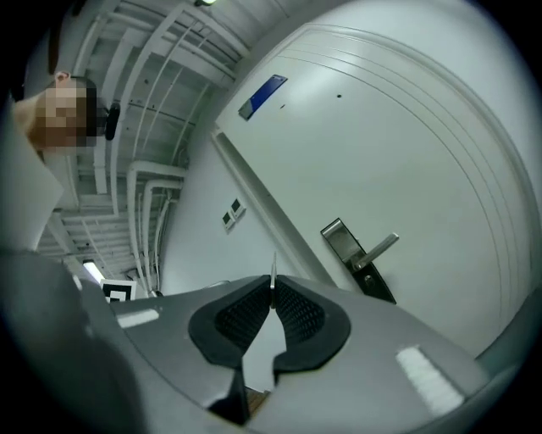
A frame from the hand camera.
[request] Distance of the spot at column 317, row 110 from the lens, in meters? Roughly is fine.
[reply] 0.36 meters
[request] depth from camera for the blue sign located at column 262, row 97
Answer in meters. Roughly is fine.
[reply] 0.47 meters
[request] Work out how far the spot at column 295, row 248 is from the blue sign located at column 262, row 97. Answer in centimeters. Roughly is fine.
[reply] 69 centimeters
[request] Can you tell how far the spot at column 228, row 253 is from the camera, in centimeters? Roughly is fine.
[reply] 70 centimeters
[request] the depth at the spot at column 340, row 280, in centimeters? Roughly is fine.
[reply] 33 centimeters
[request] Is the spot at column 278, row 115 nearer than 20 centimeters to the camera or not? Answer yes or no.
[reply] No
